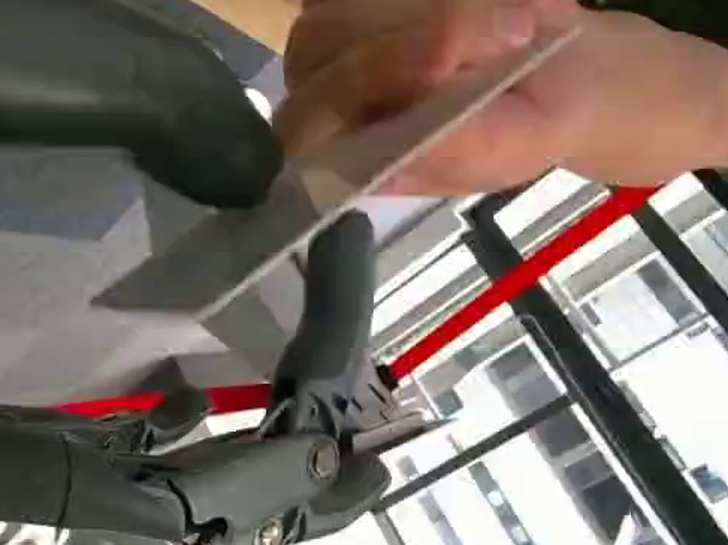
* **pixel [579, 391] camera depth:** 3.235 meters.
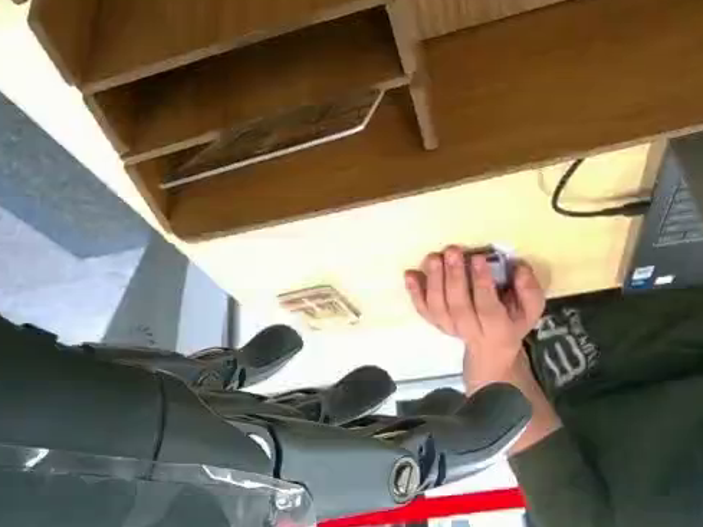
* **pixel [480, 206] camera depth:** 0.470 meters.
